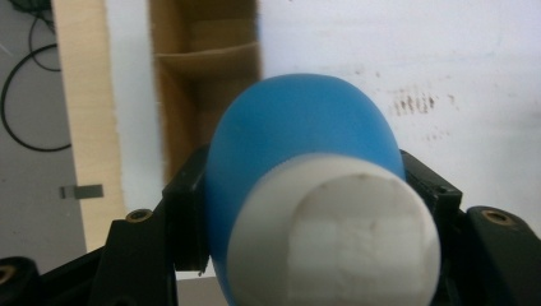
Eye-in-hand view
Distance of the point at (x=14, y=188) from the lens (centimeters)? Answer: 113.1 cm
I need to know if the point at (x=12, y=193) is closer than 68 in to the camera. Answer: yes
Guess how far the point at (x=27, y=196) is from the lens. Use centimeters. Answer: 113.5 cm
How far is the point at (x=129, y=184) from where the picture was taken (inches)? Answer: 16.7 in
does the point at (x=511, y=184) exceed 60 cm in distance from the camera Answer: no
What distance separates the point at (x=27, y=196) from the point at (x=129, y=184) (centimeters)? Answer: 106.9 cm
